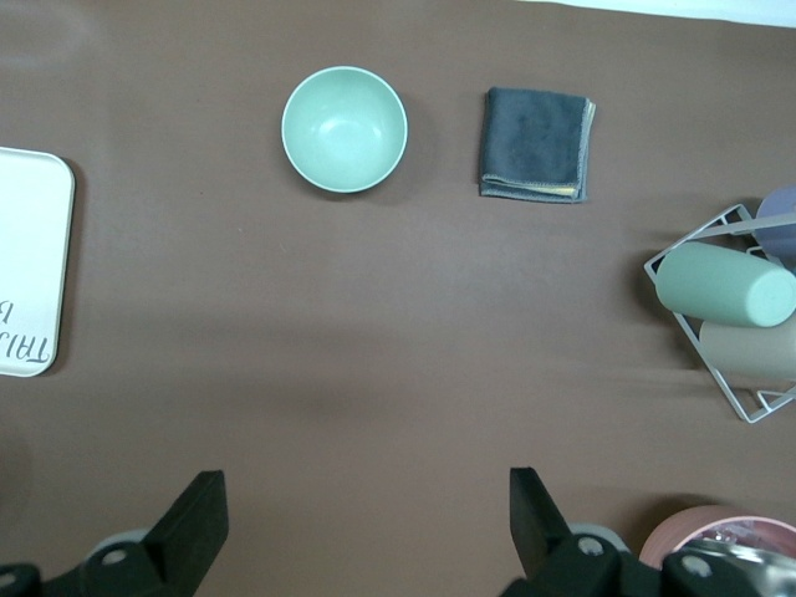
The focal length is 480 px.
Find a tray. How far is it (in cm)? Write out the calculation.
Position in the image: (37, 183)
Edges: (37, 153), (37, 373)
Size in the image = 373 − 153 = 220 px
Actual size ≈ 26.2 cm
Depth = focal length × actual size ÷ size in the image = 480 × 26.2 ÷ 220 = 57.2 cm
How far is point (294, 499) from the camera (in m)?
0.58
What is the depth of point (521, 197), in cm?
56.5
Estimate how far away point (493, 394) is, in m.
0.57
